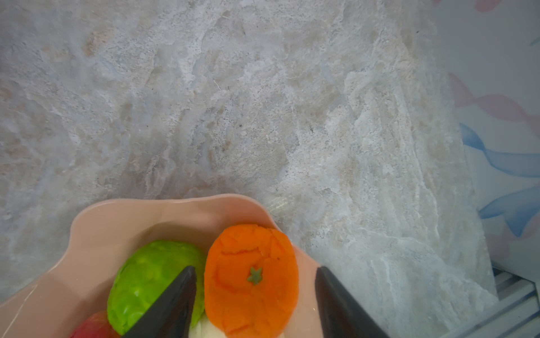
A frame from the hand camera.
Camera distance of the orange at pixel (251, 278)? The range from the camera to the orange at pixel (251, 278) is 11.9 centimeters.
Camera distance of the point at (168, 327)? The range from the camera to the point at (168, 327) is 6.6 centimeters.
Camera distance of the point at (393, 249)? The range from the camera to the point at (393, 249) is 23.0 centimeters.
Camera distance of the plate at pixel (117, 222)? The range from the camera to the plate at pixel (117, 222) is 13.2 centimeters.
